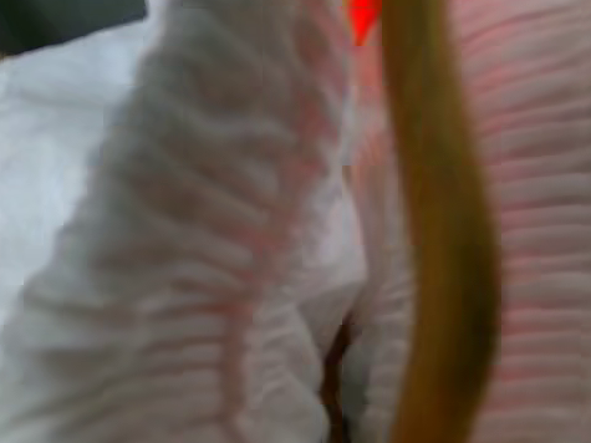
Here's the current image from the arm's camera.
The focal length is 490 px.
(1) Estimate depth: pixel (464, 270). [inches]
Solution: Looks like 4.0 in.
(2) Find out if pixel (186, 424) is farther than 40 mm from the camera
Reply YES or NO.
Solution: YES
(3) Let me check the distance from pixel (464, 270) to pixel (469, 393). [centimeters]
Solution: approx 2.4 cm
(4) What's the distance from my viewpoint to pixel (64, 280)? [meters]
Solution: Approximately 0.090 m.
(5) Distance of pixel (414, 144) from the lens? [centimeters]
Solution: Roughly 11.4 cm.
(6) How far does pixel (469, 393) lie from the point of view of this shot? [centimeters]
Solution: The depth is 9.3 cm.
